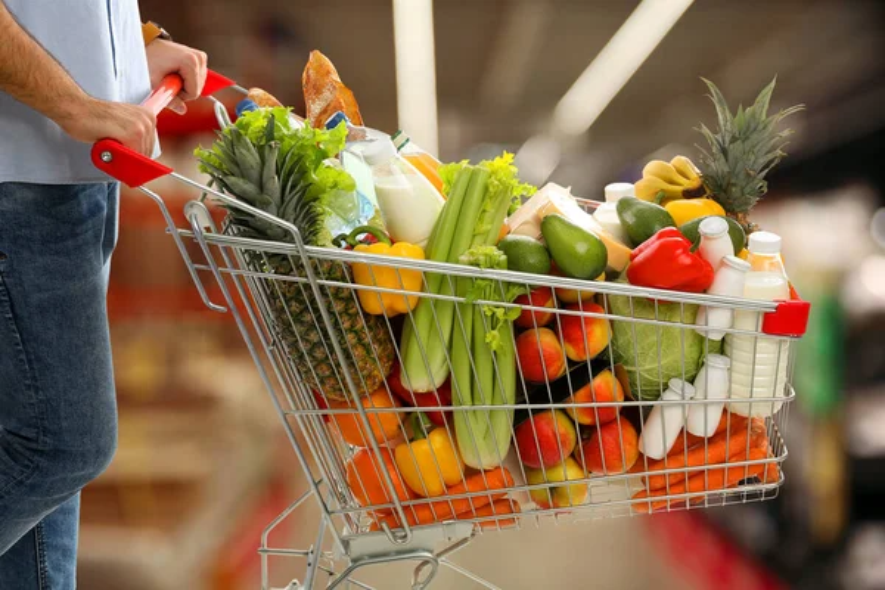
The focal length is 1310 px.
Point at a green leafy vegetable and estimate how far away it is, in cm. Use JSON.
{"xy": [449, 244], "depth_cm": 165.3}
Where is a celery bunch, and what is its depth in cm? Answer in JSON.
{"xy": [438, 317], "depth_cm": 165.1}
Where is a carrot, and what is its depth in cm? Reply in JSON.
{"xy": [710, 483], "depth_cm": 175.0}
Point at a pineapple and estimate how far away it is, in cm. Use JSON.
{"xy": [306, 210], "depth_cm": 160.9}
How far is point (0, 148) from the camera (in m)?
1.54
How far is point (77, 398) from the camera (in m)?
1.62
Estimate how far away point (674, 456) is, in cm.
172.4
